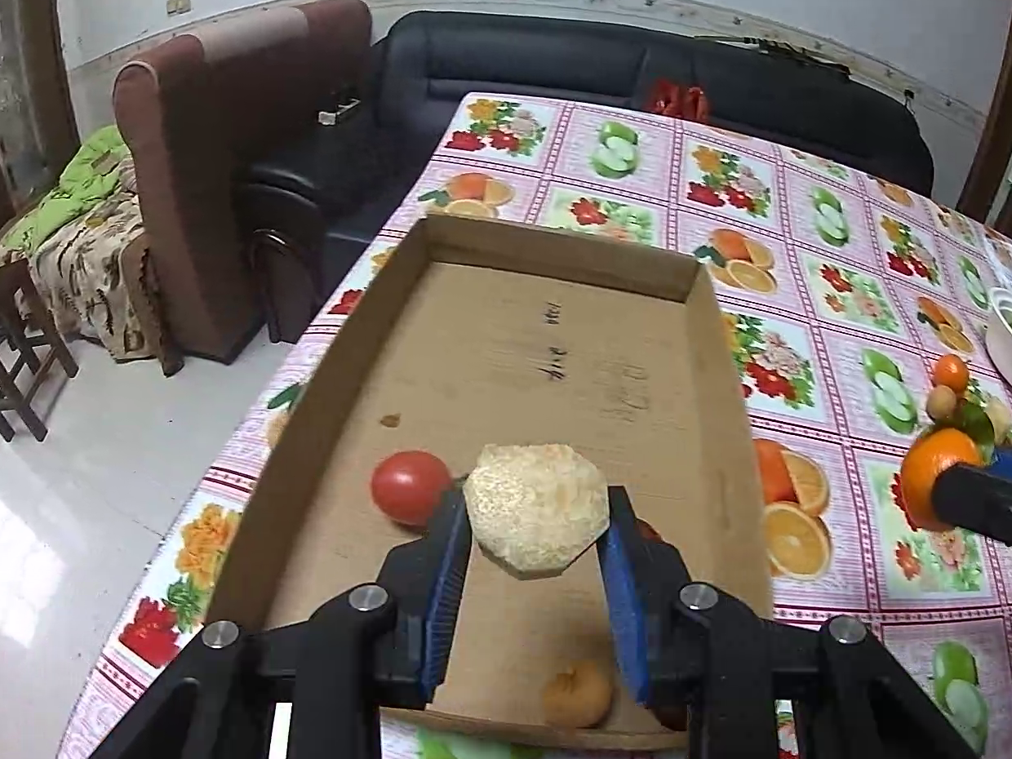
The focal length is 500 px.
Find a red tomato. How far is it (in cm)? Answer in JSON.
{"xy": [410, 486], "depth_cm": 19.9}
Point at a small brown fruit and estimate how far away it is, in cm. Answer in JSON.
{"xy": [576, 691], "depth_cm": 15.0}
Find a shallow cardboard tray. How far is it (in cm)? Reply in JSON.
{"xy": [707, 328], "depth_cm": 30.6}
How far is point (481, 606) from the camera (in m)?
0.193
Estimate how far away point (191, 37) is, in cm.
77.0
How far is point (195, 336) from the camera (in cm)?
125.3
